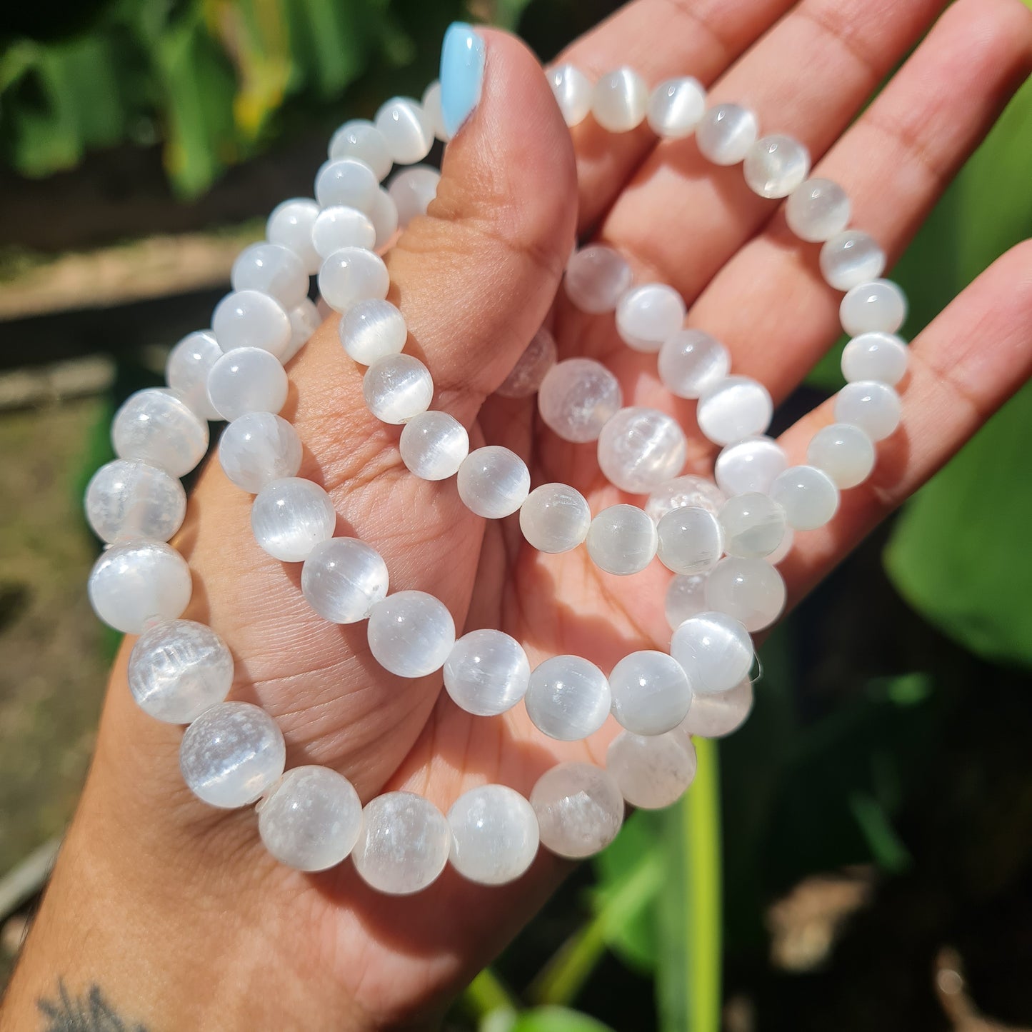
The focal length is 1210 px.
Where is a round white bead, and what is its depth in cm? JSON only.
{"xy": [401, 843], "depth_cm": 13.9}
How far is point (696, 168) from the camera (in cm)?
18.9
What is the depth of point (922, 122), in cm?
17.8
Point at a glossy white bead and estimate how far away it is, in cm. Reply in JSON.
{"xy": [180, 670], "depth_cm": 13.8}
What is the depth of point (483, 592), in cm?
17.1
